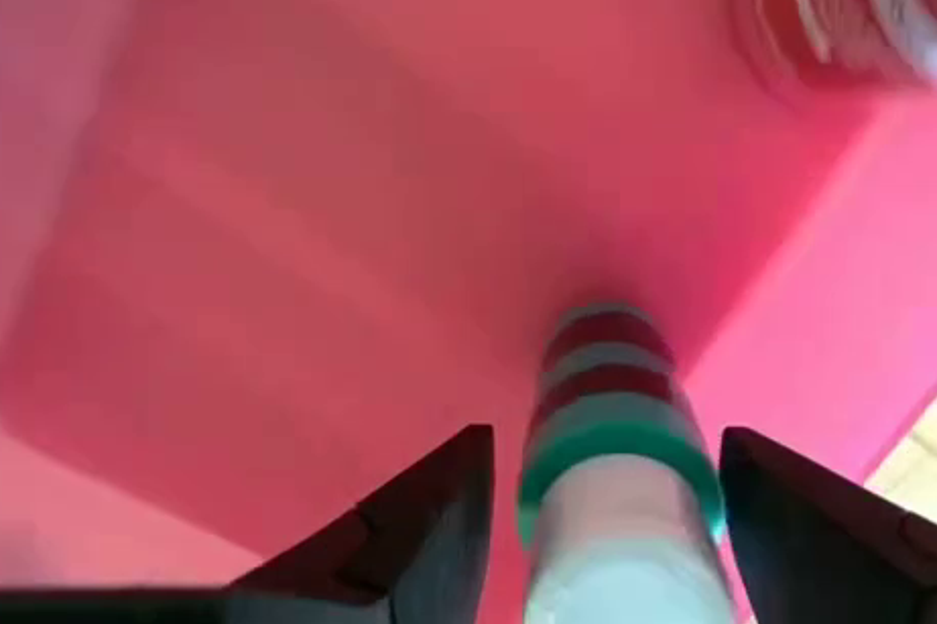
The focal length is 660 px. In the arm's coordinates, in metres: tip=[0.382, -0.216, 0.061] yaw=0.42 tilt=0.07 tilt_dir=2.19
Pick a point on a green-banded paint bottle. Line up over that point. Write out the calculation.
Green-banded paint bottle: pixel (614, 531)
Where the gripper would land: (615, 454)
Gap right in the picture ≈ -0.003 m
Gap up in the picture ≈ 0.007 m (as if seen from straight overhead; perspective puts the point's pixel below the landing spot)
Picture right, in the arm's axes = (cos(yaw), sin(yaw)) = (cos(0.42), sin(0.42)) = (0.913, 0.408)
Picture up, in the arm's axes = (-sin(yaw), cos(yaw)) = (-0.408, 0.913)
Move = gap right * picture right + gap up * picture up = -0.003 * (0.913, 0.408) + 0.007 * (-0.408, 0.913) = (-0.006, 0.005) m
New position = tip + move = (0.382, -0.216) + (-0.006, 0.005) = (0.376, -0.211) m
Distance to move = sqrt((-0.006)^2 + 0.005^2) = 0.008 m
Lined up already (within 0.02 m)? 0.008 < 0.02, so yes
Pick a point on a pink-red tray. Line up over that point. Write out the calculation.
Pink-red tray: pixel (311, 287)
Where the gripper would land: (615, 454)
Gap right in the picture ≈ -0.074 m
Gap up in the picture ≈ 0.012 m
Picture right, in the arm's axes = (cos(yaw), sin(yaw)) = (cos(0.42), sin(0.42)) = (0.913, 0.408)
Picture up, in the arm's axes = (-sin(yaw), cos(yaw)) = (-0.408, 0.913)
Move = gap right * picture right + gap up * picture up = -0.074 * (0.913, 0.408) + 0.012 * (-0.408, 0.913) = (-0.072, -0.019) m
New position = tip + move = (0.382, -0.216) + (-0.072, -0.019) = (0.310, -0.235) m
Distance to move = sqrt((-0.072)^2 + (-0.019)^2) = 0.074 m
Lined up already (within 0.02 m)? 0.074 >= 0.02, so no
